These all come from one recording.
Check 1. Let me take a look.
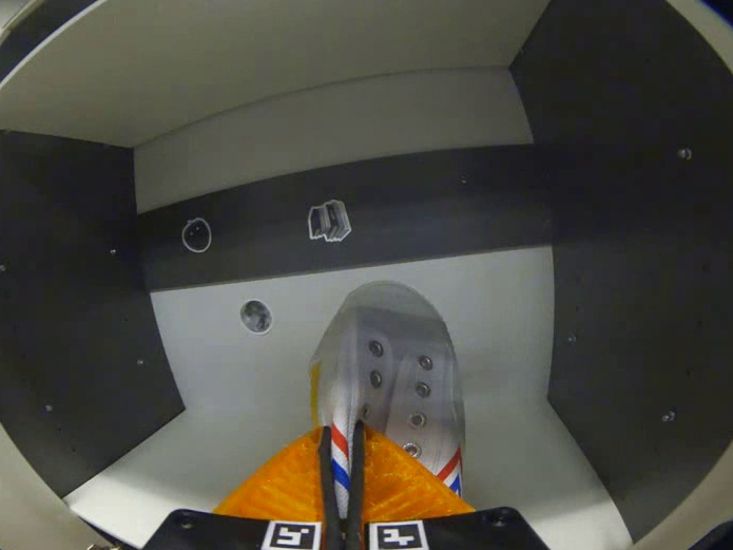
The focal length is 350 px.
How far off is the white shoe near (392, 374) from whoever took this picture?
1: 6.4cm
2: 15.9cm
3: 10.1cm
2: 15.9cm
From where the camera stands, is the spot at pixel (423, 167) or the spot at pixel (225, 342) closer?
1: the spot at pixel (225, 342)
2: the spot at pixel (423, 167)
2: the spot at pixel (423, 167)
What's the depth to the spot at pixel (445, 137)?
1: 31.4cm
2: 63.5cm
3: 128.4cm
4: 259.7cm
1: 31.4cm
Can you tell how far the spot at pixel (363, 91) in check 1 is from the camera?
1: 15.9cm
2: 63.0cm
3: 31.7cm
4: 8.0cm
3: 31.7cm
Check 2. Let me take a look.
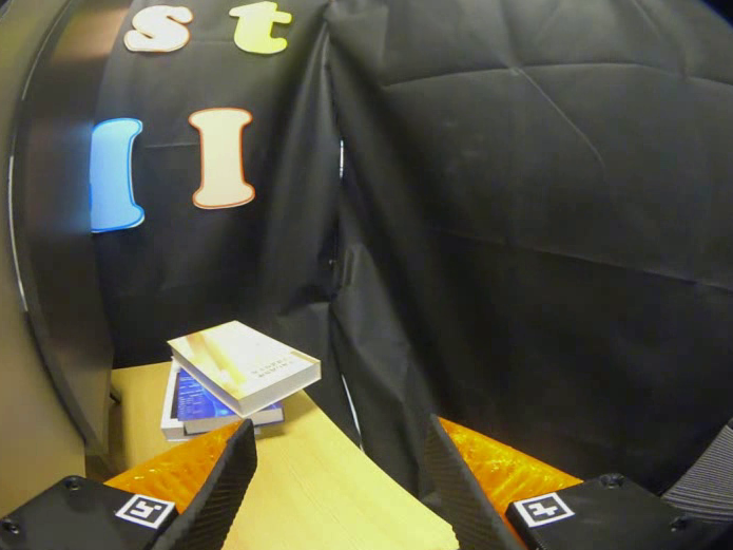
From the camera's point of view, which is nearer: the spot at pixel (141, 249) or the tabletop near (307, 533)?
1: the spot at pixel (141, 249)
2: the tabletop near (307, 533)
2: the tabletop near (307, 533)
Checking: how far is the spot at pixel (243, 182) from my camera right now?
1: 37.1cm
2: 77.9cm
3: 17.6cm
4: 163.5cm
2: 77.9cm
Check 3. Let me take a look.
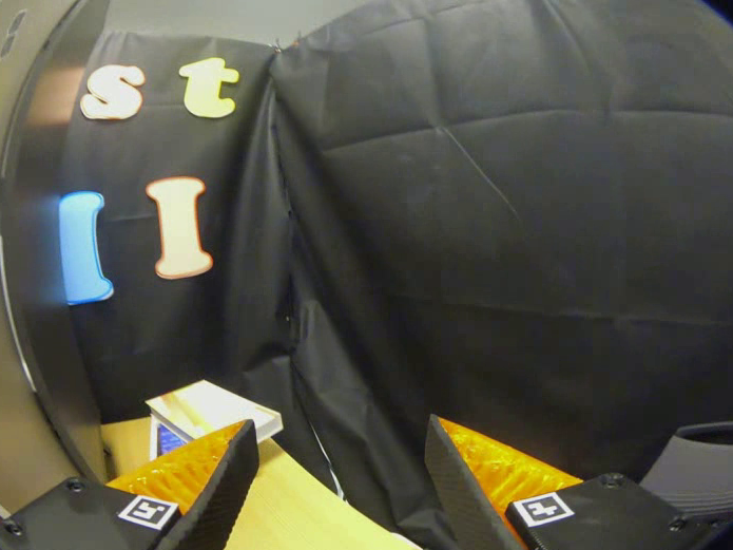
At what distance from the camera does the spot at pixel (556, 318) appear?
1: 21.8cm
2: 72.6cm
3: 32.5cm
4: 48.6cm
4: 48.6cm
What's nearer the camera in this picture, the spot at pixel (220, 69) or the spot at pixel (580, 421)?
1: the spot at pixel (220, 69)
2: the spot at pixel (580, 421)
2: the spot at pixel (580, 421)
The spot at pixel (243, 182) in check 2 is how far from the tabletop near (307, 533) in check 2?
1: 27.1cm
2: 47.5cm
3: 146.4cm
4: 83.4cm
4: 83.4cm
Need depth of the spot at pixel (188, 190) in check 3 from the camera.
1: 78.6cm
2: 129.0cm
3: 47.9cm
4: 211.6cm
1: 78.6cm
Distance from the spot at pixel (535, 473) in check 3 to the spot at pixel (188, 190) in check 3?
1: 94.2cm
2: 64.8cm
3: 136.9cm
1: 94.2cm
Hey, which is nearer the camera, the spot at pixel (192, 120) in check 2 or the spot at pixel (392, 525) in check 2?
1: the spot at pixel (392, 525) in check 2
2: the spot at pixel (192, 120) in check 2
1: the spot at pixel (392, 525) in check 2
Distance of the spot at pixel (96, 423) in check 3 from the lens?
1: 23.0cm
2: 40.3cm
2: 40.3cm
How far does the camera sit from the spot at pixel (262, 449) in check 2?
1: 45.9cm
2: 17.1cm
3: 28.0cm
1: 45.9cm
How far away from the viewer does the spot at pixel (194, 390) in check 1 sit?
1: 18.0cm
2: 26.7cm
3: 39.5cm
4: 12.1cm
3: 39.5cm
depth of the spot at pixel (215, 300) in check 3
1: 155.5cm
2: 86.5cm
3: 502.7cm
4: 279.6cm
2: 86.5cm
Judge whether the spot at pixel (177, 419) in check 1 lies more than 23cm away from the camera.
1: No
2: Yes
2: Yes
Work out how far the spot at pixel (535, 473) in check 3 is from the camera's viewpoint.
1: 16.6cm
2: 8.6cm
2: 8.6cm
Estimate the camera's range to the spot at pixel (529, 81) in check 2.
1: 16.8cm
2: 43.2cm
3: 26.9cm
2: 43.2cm
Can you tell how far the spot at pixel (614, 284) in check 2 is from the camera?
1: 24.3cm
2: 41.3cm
2: 41.3cm
